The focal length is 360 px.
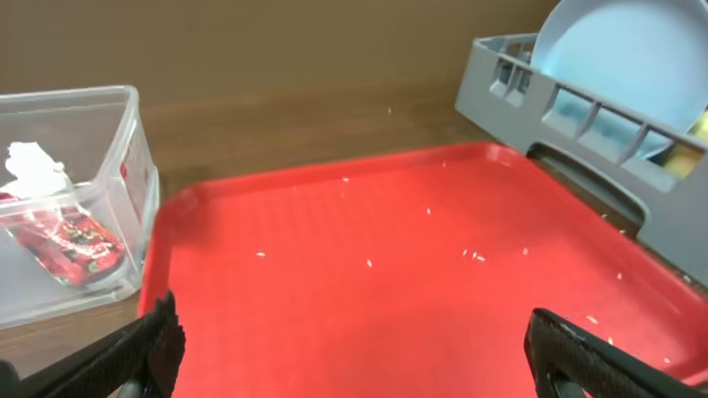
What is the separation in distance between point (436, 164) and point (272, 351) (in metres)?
0.29

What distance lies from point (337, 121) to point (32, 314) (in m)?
0.39

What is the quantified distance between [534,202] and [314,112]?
0.33m

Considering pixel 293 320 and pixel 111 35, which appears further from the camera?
pixel 111 35

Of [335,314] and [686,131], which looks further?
[686,131]

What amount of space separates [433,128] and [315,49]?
0.776 feet

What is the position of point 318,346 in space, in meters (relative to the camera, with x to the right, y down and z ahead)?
(-0.026, 0.102, 0.249)

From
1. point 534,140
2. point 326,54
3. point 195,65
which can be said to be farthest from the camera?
point 326,54

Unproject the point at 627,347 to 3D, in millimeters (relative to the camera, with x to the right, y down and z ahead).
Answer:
(198, 107, 258)

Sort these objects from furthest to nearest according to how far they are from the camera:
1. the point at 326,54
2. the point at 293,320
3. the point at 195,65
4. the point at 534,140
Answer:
the point at 326,54
the point at 195,65
the point at 534,140
the point at 293,320

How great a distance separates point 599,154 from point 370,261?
26.2 centimetres

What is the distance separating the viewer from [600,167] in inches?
14.41

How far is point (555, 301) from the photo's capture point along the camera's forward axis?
0.29 m

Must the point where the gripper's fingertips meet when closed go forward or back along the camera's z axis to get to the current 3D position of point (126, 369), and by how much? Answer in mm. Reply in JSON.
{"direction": "back", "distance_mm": 22}

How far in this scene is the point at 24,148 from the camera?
314 mm

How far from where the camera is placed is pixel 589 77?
393 millimetres

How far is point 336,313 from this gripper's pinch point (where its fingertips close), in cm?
18.3

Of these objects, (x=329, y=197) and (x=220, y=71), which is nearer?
(x=329, y=197)

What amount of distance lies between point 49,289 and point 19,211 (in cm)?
7.9

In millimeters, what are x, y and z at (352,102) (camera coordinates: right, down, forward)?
(-4, -157, 578)

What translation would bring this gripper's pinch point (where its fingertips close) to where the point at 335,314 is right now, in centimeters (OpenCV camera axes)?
(-1.3, 5.2, 17.4)

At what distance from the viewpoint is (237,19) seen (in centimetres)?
51.2

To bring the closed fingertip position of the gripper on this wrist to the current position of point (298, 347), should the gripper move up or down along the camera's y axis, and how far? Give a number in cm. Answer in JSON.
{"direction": "down", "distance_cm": 6.8}

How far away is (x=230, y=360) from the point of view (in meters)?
0.24

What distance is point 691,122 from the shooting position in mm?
314

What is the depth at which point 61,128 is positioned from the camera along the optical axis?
1.107 ft

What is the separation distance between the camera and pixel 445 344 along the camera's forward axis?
0.833 ft
